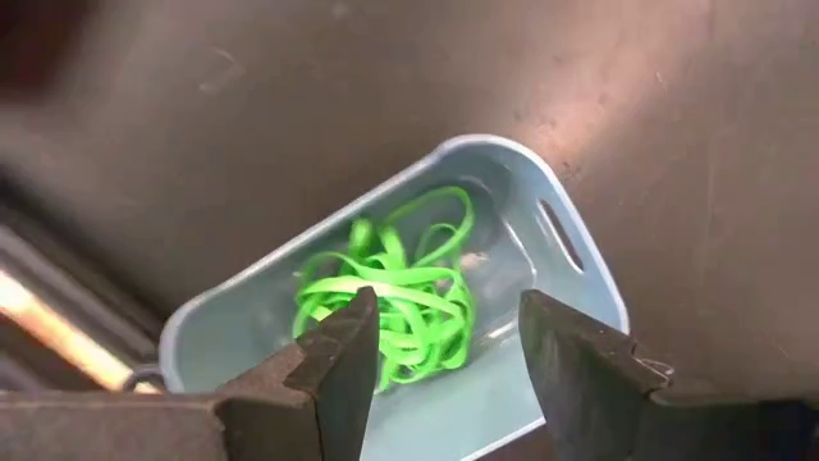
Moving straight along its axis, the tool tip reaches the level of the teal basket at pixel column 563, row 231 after 0.071 m.
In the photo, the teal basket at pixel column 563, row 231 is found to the right of the gripper.
